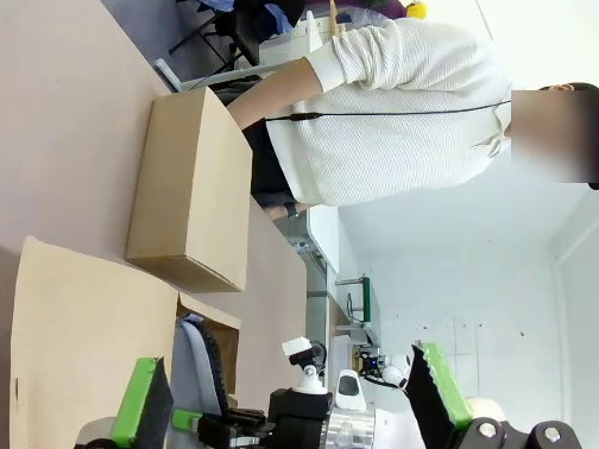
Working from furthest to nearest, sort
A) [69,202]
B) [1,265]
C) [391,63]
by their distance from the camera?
1. [391,63]
2. [69,202]
3. [1,265]

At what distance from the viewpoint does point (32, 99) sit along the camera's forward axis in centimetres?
41.8

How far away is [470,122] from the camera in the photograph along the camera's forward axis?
912 millimetres

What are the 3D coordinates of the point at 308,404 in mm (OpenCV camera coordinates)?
(12, 198, 449)

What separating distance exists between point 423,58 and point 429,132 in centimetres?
16.5

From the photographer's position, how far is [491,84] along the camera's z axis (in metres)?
0.873

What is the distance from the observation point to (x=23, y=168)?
0.398m

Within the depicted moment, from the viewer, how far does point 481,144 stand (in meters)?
0.944

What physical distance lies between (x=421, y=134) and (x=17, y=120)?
31.18 inches

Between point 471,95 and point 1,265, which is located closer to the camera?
point 1,265

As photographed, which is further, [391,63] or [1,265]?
[391,63]

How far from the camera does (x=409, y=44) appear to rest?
857mm

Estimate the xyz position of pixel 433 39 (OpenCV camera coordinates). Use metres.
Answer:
(0.295, -0.402, 0.854)

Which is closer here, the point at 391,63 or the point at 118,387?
the point at 118,387

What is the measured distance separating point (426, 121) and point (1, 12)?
0.822m

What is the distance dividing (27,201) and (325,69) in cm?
66.2

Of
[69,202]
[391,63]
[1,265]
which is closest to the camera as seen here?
[1,265]

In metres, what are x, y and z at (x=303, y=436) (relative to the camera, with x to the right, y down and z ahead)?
(0.008, 0.228, 0.427)

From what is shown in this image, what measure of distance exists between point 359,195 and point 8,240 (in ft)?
2.666

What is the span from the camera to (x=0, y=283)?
342 millimetres

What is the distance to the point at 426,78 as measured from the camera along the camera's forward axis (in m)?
0.877

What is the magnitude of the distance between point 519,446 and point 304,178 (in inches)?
37.81

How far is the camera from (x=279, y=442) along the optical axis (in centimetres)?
43.0
